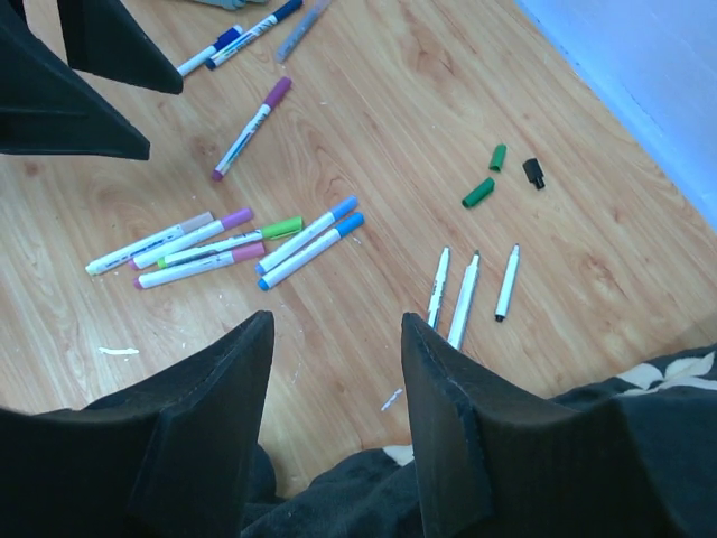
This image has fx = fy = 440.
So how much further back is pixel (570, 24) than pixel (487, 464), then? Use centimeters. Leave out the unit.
47.1

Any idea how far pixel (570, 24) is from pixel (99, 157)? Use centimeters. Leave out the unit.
56.3

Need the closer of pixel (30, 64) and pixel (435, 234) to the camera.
pixel (30, 64)

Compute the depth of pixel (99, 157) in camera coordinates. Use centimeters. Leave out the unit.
44.0

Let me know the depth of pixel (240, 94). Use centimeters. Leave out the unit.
47.7

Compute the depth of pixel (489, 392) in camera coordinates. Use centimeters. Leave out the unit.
8.0

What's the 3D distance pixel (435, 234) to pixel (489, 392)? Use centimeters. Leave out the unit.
37.8

